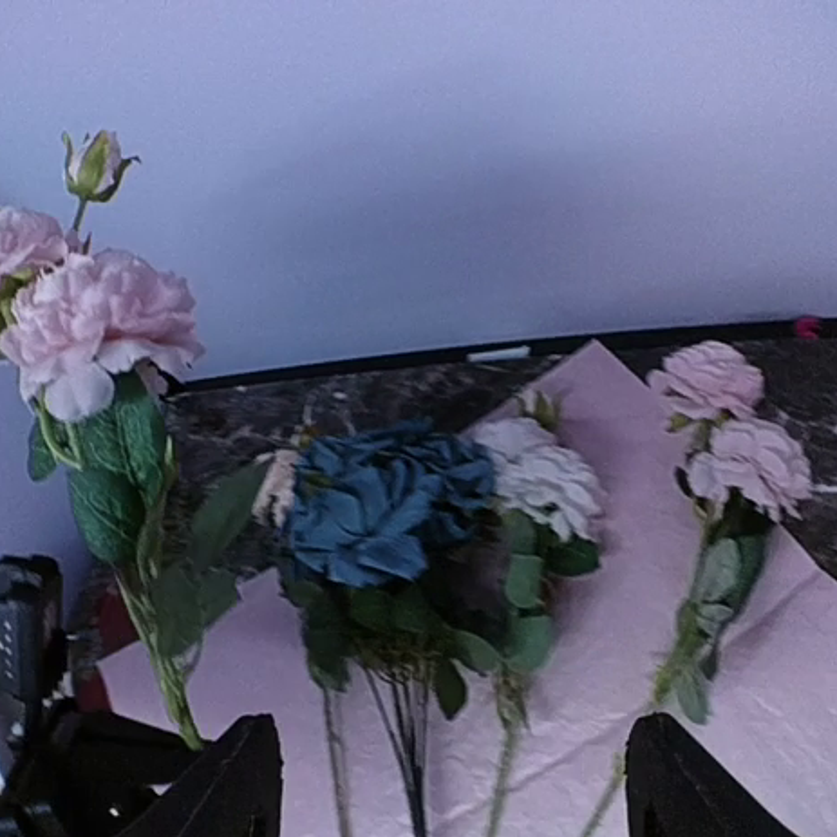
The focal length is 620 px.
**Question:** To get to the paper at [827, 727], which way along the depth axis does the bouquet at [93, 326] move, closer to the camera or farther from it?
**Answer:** farther

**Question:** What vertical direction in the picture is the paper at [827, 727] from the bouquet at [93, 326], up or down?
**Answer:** down

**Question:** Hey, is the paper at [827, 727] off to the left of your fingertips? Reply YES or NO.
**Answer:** NO

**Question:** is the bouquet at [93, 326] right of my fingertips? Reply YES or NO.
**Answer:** NO

